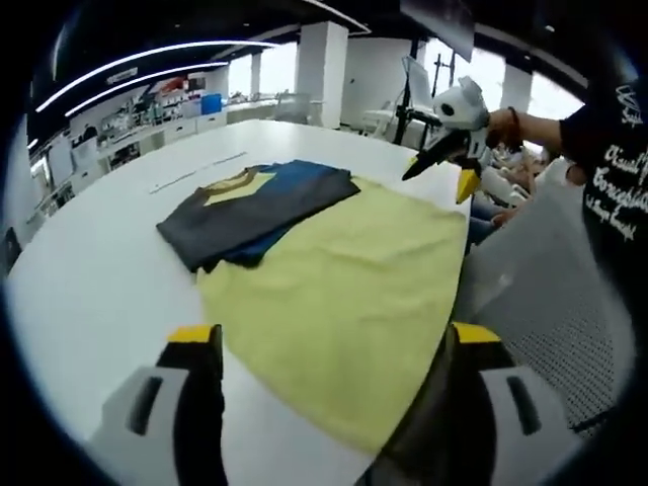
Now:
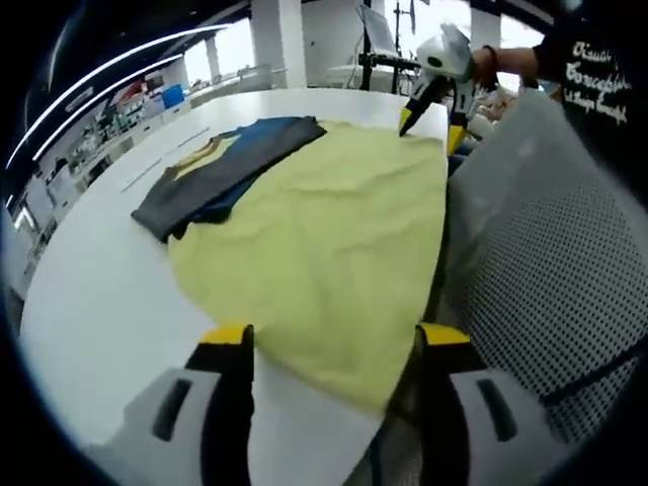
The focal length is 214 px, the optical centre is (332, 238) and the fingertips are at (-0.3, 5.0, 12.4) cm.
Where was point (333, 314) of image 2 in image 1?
[347, 374]
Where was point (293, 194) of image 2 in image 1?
[325, 255]
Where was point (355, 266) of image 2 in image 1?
[372, 336]
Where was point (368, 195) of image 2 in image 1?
[391, 269]
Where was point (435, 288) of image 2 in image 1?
[435, 360]
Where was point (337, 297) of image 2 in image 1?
[353, 361]
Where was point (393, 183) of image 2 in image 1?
[415, 260]
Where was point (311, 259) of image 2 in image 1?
[335, 324]
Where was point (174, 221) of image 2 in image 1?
[205, 254]
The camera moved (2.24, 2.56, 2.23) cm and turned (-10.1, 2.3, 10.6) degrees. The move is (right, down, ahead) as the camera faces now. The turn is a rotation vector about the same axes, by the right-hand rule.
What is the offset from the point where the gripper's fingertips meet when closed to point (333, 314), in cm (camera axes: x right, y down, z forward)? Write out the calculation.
In image 1: (347, 374)
Lens distortion: too large to triangulate
Depth by eye ≈ 13.4 cm
Right of the camera ≈ 0.1 cm
Down from the camera ≈ 5.0 cm
From the fingertips = (right, down, depth) - fingertips = (0.1, 5.0, 13.4) - (-0.3, 5.0, 12.4) = (0.4, 0.0, 1.0) cm
Between the fingers? maybe
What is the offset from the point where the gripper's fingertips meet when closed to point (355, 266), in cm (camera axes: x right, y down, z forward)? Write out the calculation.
In image 1: (372, 336)
Lens distortion: too large to triangulate
Depth by eye ≈ 15.9 cm
Right of the camera = (x - centre x) × depth / focal length = (355 - 332) × 15.9 / 214 = 1.7 cm
Down from the camera = (y - centre y) × depth / focal length = (266 - 238) × 15.9 / 214 = 2.1 cm
From the fingertips = (right, down, depth) - fingertips = (1.7, 2.1, 15.9) - (-0.3, 5.0, 12.4) = (2.0, -2.9, 3.5) cm
Between the fingers? no
